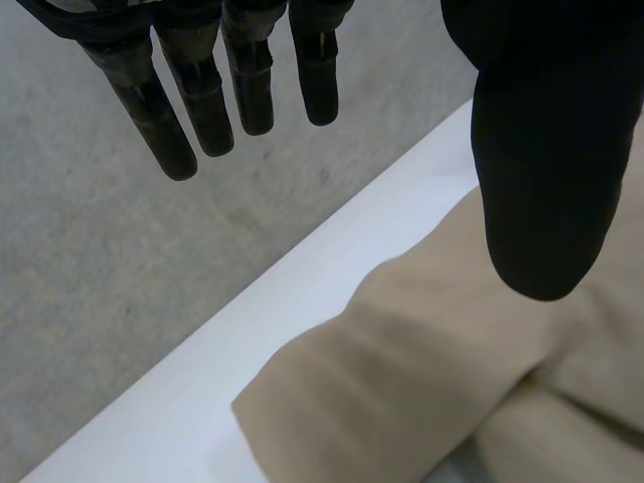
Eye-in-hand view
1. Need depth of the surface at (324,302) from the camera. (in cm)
49.7 cm
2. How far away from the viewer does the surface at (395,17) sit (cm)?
82.0 cm
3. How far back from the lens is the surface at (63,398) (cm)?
60.2 cm
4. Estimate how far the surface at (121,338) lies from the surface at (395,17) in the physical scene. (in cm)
81.0 cm
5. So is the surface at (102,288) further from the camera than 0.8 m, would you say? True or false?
false
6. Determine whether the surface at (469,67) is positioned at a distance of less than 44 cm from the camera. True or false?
false
